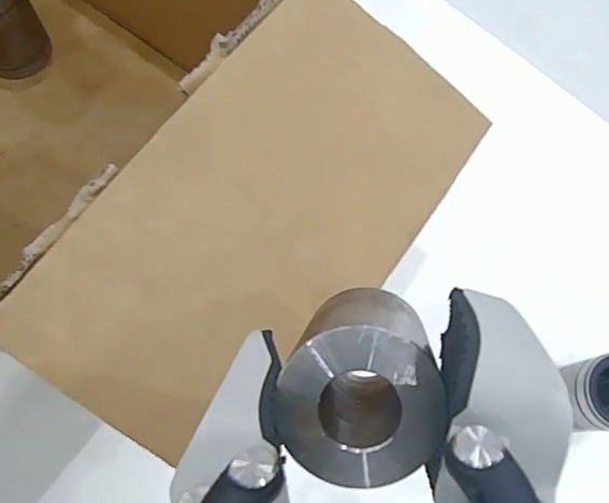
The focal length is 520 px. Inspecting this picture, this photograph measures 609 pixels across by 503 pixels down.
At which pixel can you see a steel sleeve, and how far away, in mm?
[359, 417], 103 mm

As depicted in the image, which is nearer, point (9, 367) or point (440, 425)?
point (440, 425)

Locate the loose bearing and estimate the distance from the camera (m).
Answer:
[607, 390], 0.330 m

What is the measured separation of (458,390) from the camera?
3.64 inches

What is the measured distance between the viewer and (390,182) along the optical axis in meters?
0.247

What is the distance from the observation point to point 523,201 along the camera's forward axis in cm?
42.7

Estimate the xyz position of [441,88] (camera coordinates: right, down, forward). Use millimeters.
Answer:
(68, -83, 269)

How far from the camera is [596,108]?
125.7cm

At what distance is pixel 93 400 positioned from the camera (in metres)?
0.205

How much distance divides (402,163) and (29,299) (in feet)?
0.557

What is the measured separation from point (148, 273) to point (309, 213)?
7.3 centimetres

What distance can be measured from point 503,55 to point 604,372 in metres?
0.305

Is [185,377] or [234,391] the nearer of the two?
[234,391]

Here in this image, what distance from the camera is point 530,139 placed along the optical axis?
449 mm

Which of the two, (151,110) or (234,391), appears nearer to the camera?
(234,391)

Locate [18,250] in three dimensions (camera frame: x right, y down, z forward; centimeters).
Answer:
(-19.7, 0.1, 37.8)

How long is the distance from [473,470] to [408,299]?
1.055 ft

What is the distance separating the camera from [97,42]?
44.2cm

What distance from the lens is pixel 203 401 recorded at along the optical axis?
20.7cm
